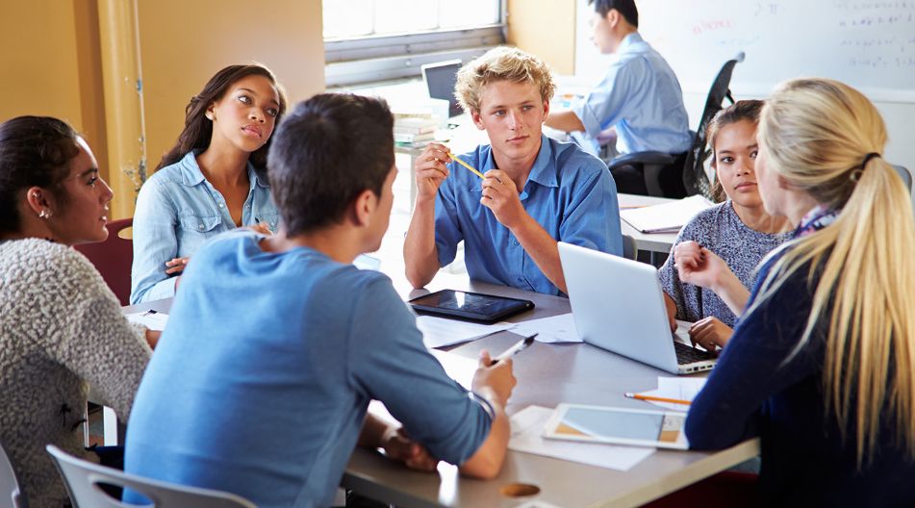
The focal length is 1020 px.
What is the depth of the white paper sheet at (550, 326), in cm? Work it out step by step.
Edge pixels: (508, 330), (574, 318)
Actual size parallel to the image plane ≈ 14.7 cm
Size in the image = sqrt((574 - 508)^2 + (330 - 318)^2) = 67 px
Depth = focal length * actual size / size in the image = 1020 * 14.7 / 67 = 223.8 cm
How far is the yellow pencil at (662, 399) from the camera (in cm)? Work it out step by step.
Edge pixels: (625, 394), (691, 404)
Actual size parallel to the image plane ≈ 11.9 cm
Size in the image = sqrt((691 - 625)^2 + (404 - 394)^2) = 67 px
Depth = focal length * actual size / size in the image = 1020 * 11.9 / 67 = 181.2 cm
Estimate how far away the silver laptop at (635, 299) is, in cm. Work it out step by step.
Edge pixels: (558, 243), (712, 368)
Actual size parallel to the image plane ≈ 38.7 cm
Size in the image = sqrt((712 - 558)^2 + (368 - 243)^2) = 198 px
Depth = focal length * actual size / size in the image = 1020 * 38.7 / 198 = 199.4 cm
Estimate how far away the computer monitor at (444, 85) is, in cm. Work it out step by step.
Edge pixels: (449, 60), (449, 117)
Actual size parallel to the image plane ≈ 29.0 cm
Size in the image = 117 - 60 = 57 px
Depth = focal length * actual size / size in the image = 1020 * 29.0 / 57 = 518.9 cm
